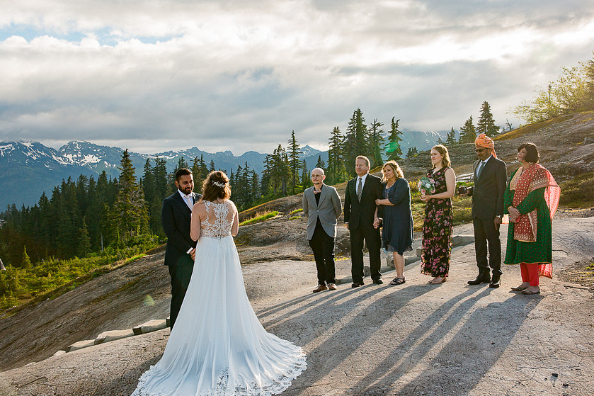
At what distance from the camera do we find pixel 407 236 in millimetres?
8139

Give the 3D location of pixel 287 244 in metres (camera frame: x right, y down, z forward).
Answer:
(-0.41, 2.17, 17.63)

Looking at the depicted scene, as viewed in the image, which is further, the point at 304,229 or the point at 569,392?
the point at 304,229

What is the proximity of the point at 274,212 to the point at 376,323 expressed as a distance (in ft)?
81.3

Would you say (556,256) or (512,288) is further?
(556,256)

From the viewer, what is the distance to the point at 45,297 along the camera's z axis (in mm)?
22923

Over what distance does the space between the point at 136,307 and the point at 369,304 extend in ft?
30.8

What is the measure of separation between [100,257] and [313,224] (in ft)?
171

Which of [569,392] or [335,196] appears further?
[335,196]

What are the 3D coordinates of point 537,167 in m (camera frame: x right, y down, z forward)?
(4.34, -0.54, 6.77)

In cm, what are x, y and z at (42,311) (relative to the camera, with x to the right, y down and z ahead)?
(-1290, 577, 1978)

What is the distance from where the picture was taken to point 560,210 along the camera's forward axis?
16.9m

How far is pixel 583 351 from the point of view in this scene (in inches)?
183

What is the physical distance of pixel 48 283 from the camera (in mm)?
42871

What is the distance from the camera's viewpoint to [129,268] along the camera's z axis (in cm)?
2083

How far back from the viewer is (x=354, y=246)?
8655 mm

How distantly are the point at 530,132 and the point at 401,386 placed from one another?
184 ft

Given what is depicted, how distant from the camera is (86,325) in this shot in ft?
47.2

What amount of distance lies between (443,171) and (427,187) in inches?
17.5

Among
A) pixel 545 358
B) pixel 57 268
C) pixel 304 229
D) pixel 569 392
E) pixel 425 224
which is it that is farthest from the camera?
pixel 57 268

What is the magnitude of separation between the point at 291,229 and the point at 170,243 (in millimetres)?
13488

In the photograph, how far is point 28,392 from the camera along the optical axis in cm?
503

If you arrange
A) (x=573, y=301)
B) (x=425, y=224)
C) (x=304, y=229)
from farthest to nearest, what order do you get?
1. (x=304, y=229)
2. (x=425, y=224)
3. (x=573, y=301)
